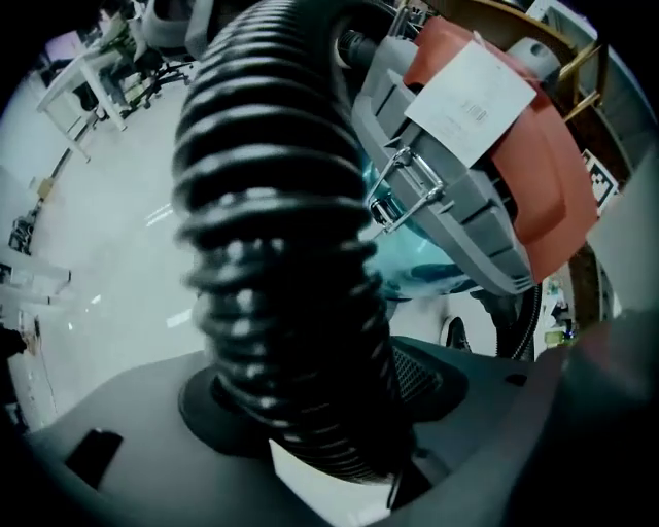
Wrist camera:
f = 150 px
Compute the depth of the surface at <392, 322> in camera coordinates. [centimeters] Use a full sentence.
From the viewpoint of this photo, the surface at <392, 322> is 41.9 cm away.
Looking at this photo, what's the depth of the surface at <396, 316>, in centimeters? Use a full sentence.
The surface at <396, 316> lies at roughly 42.5 cm from the camera.
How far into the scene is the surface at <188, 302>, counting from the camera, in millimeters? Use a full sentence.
Relative to the camera, the surface at <188, 302> sits at a depth of 326 mm.
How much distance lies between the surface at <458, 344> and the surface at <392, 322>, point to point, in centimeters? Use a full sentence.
The distance separating the surface at <458, 344> and the surface at <392, 322> is roughly 22.4 cm.
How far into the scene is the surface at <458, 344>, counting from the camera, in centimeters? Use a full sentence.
The surface at <458, 344> has a depth from the camera of 35.7 cm.
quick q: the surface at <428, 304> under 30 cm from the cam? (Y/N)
N.
